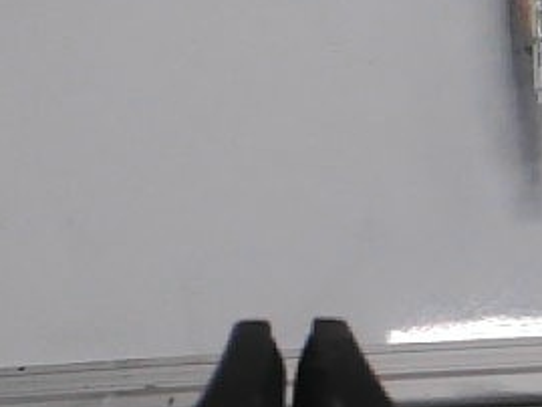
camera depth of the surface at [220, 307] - 33 cm
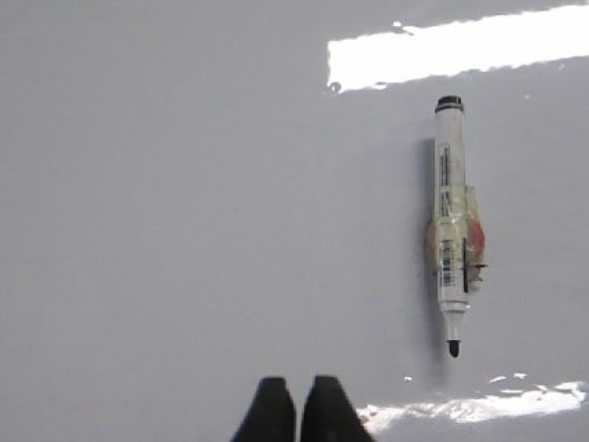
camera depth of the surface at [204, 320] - 35 cm
